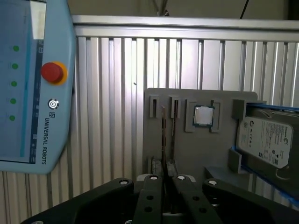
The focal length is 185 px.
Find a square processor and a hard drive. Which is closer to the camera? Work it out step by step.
Square processor: at (204, 116), depth ≈ 32.1 cm
Hard drive: at (264, 139), depth ≈ 26.3 cm
Depths: 26.3 < 32.1
Closer: hard drive
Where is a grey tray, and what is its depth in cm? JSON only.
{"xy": [198, 151], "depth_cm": 34.0}
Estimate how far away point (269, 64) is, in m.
0.335
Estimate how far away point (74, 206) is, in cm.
8.6
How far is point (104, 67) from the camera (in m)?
0.325
